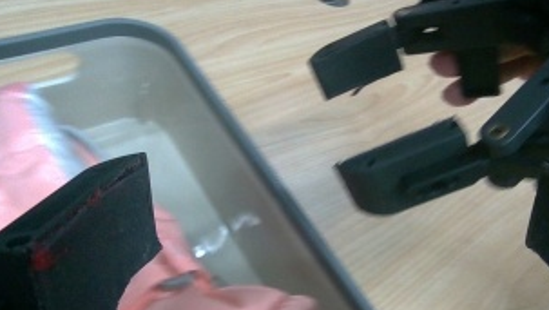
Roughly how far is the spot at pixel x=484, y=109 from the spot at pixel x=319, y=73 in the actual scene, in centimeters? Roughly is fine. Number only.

32

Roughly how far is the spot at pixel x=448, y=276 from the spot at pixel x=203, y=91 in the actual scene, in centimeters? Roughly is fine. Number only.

23

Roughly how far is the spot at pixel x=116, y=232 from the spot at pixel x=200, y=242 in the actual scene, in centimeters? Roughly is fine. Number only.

20

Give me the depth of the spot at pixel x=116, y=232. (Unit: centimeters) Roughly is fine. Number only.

8

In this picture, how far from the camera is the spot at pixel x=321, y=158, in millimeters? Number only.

341

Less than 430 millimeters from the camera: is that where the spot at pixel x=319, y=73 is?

Yes

